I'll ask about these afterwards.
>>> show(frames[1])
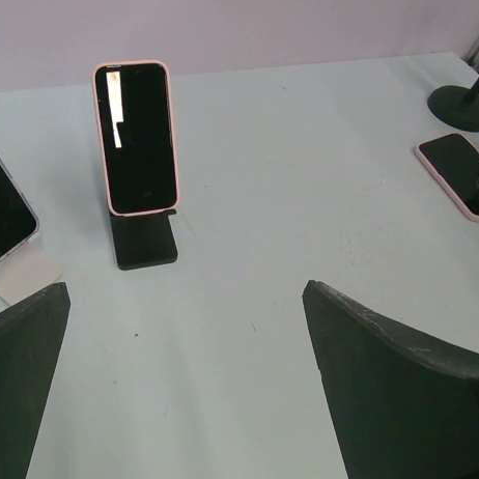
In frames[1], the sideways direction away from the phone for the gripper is right.
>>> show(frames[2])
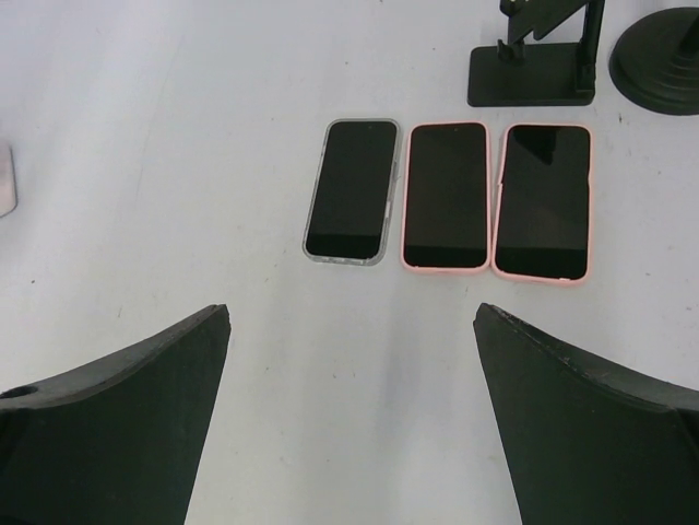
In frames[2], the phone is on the right.
